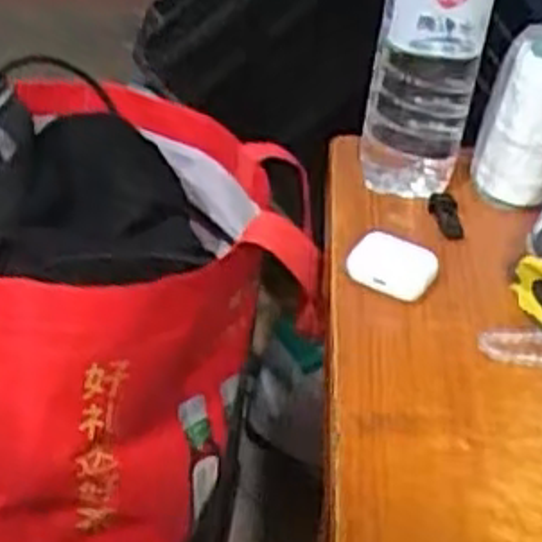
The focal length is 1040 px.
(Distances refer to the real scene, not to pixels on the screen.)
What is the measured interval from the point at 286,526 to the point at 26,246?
666 millimetres

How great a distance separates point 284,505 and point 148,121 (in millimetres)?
578

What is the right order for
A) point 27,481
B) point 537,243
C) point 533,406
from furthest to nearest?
point 27,481 → point 537,243 → point 533,406

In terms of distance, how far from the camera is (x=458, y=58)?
0.643m

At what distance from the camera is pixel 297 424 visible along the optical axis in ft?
3.866

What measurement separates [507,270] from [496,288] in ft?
0.059

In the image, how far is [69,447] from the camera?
66.4 cm

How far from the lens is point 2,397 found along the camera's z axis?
634mm

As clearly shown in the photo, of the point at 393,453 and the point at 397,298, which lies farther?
the point at 397,298

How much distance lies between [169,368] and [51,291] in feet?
0.413

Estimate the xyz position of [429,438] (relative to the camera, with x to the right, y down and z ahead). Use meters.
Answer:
(0.079, 0.083, 0.507)

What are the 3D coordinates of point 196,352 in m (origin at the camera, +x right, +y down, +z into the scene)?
(-0.051, 0.056, 0.712)

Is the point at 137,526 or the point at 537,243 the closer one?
the point at 537,243

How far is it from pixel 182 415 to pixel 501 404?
0.270m

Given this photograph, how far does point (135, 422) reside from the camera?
2.263 ft

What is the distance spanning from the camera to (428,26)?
2.038 feet

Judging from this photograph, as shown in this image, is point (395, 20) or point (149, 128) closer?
point (395, 20)

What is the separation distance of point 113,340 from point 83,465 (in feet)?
0.341

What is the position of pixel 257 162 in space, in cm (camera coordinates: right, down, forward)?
(-0.9, -7.8, 77.3)

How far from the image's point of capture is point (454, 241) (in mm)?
661

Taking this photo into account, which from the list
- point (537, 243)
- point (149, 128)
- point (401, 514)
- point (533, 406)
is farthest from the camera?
point (149, 128)

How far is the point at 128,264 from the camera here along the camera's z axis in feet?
2.262

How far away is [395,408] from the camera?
52.4cm
